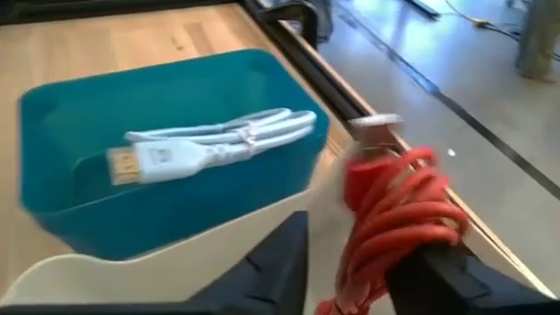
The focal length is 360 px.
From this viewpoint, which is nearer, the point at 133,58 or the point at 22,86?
the point at 22,86

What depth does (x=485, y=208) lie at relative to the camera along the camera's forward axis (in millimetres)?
1357

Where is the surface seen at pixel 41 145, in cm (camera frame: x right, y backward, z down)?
(-15.8, -25.3, -0.8)

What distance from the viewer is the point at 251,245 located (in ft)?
0.71

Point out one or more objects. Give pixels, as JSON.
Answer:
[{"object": "red cable", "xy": [390, 229]}]

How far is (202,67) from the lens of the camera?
0.31 metres

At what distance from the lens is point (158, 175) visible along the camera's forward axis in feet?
0.56

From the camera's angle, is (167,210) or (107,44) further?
(107,44)

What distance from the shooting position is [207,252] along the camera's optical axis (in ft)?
0.65

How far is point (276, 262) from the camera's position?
0.236 ft

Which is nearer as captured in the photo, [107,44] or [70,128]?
[70,128]

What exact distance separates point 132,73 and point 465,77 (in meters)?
2.20

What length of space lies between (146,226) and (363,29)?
2534mm

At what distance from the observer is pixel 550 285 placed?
112.4 centimetres

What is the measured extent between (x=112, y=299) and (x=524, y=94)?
7.836 feet

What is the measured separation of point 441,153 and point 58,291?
1654 millimetres

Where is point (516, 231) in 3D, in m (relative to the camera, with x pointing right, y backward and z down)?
(0.911, -1.280, 0.286)

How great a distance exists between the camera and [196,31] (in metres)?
0.48
